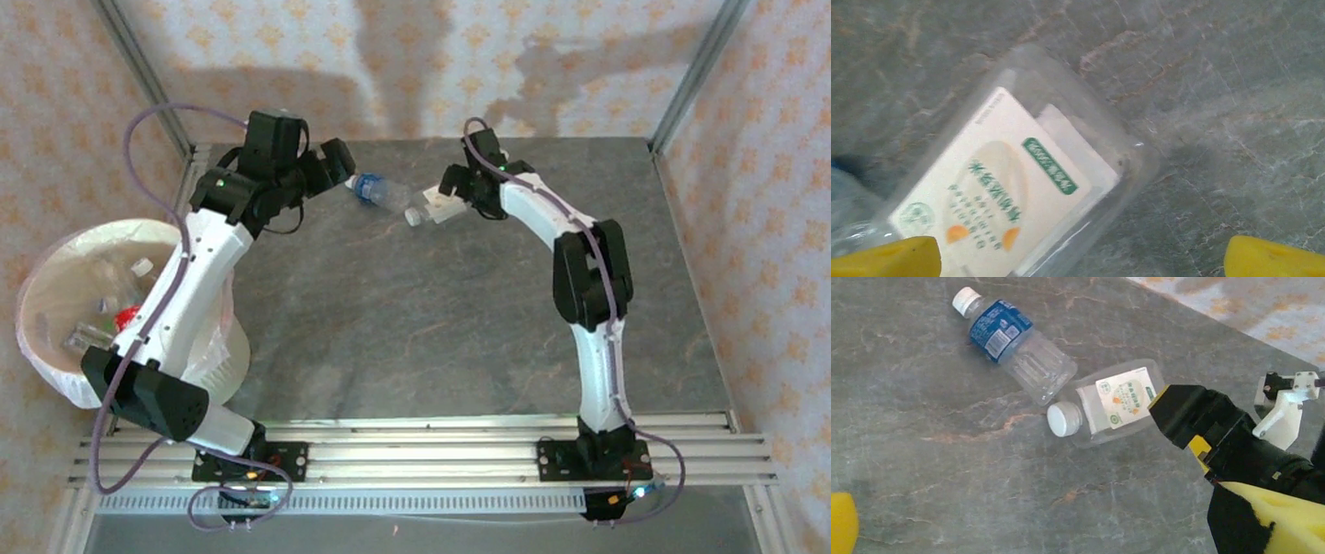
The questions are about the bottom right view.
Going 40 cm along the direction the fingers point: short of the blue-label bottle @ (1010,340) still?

No.

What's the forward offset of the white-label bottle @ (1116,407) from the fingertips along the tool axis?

About 30.0 cm.

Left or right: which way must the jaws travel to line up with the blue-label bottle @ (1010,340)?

Left, as far as I can tell.

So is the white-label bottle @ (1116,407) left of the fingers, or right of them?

Right, as far as I can tell.

